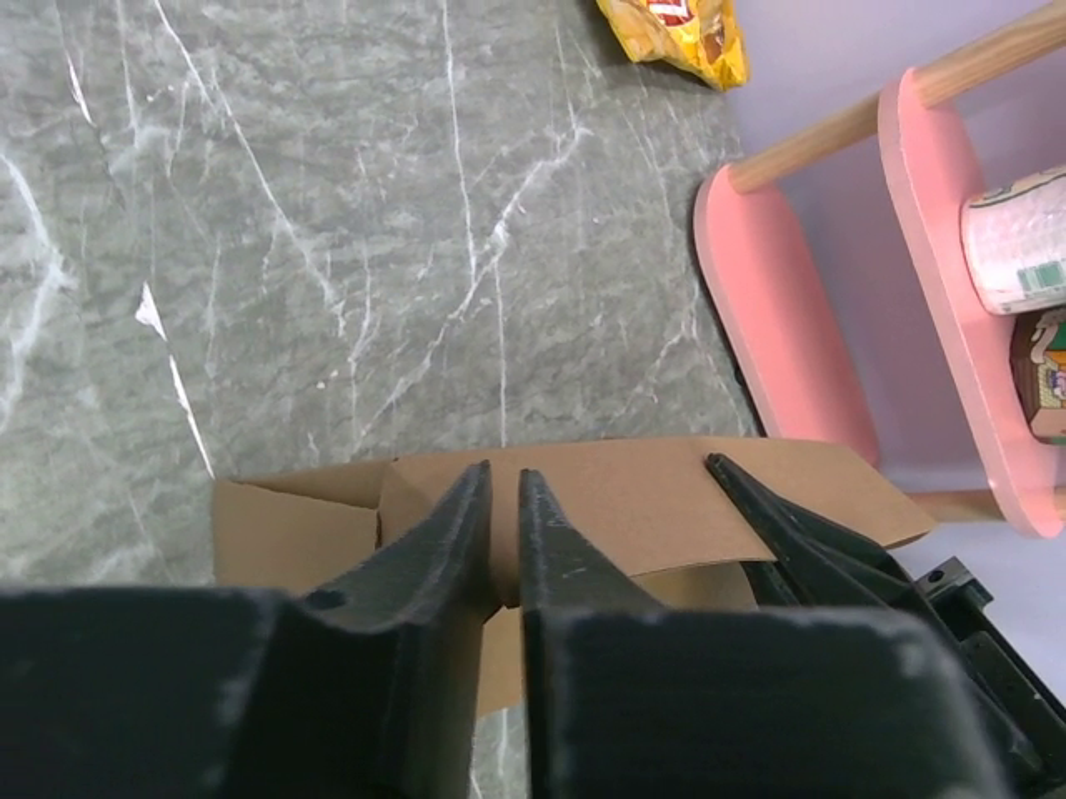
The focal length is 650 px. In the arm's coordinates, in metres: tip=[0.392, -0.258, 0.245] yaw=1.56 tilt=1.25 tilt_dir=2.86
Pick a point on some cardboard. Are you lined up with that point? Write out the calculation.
Cardboard: pixel (645, 500)
Spot straight below the gripper: (230, 532)
Error right in the image ≈ 0.065 m
Error up in the image ≈ 0.003 m
Image right, in the arm's axes = (cos(yaw), sin(yaw)) = (cos(1.56), sin(1.56)) = (0.011, 1.000)
Image up, in the arm's axes = (-sin(yaw), cos(yaw)) = (-1.000, 0.011)
Move = error right · image right + error up · image up = 0.065 · (0.011, 1.000) + 0.003 · (-1.000, 0.011) = (-0.002, 0.065) m
New position = tip + move = (0.392, -0.258) + (-0.002, 0.065) = (0.390, -0.193) m
Distance to move = √((-0.002)² + 0.065²) = 0.065 m
Lined up (within 0.02 m)? 0.065 ≥ 0.02, so no
